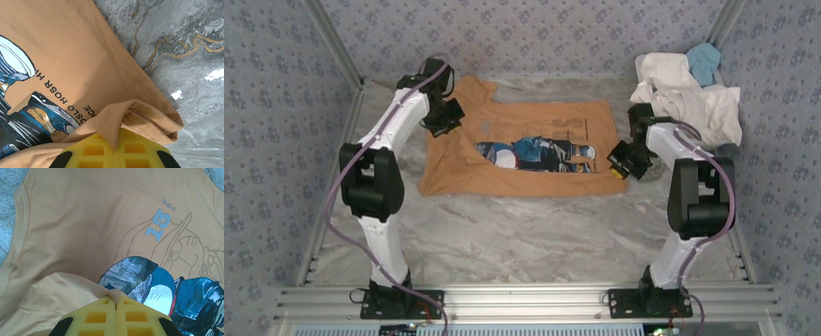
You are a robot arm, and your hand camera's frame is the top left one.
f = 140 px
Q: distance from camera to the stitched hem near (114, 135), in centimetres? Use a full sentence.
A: The stitched hem near (114, 135) lies at roughly 7.4 cm from the camera.
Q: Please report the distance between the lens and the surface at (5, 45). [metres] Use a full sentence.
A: The distance between the lens and the surface at (5, 45) is 0.124 m.
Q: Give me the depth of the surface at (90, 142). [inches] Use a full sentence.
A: Seen from the camera, the surface at (90, 142) lies at a depth of 2.9 in.
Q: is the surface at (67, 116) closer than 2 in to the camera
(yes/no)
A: no
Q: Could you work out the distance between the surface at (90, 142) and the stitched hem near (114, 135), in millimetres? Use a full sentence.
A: In the real scene, the surface at (90, 142) and the stitched hem near (114, 135) are separated by 14 mm, point to point.
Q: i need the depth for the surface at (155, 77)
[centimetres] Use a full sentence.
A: Measured from the camera, the surface at (155, 77) is 10.7 cm away.
